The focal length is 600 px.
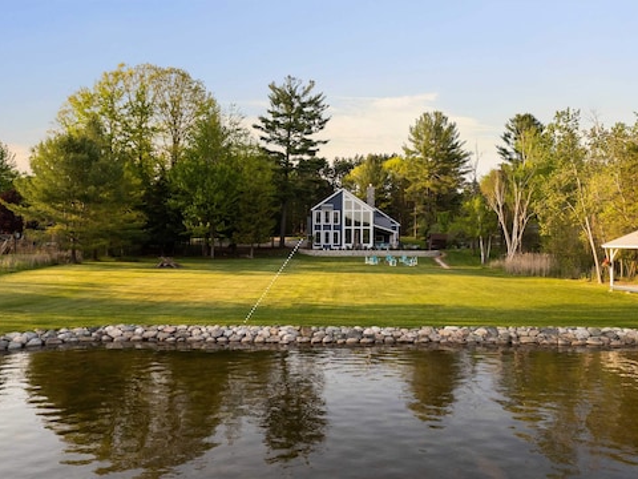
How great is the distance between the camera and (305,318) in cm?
1773

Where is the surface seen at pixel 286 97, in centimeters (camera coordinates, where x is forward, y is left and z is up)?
(6217, 338, 1475)

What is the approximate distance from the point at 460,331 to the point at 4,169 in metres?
67.2

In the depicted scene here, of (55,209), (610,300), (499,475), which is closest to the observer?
(499,475)

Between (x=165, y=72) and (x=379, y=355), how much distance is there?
4500 cm

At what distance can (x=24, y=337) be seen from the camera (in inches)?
592

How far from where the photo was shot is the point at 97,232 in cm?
3940

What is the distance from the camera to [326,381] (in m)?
12.2

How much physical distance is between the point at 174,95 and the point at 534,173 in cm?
3177

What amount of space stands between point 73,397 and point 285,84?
180 feet

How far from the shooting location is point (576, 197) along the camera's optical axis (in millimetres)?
34296

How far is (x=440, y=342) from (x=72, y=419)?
30.4 feet

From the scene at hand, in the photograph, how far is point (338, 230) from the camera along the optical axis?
61.6 m

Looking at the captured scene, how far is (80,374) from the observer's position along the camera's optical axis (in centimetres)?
1258

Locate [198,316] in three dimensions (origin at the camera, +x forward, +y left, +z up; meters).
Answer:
(18.21, 3.65, -2.32)

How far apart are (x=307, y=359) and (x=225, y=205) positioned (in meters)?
36.1

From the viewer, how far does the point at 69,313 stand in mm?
18381

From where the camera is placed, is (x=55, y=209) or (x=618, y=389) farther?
(x=55, y=209)

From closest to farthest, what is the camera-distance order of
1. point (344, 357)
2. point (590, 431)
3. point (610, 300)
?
point (590, 431), point (344, 357), point (610, 300)

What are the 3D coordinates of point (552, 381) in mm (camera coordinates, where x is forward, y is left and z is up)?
(12081, -4777, -2898)

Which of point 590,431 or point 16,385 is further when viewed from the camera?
point 16,385

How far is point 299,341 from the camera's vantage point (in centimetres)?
1557

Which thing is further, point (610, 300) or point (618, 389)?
point (610, 300)
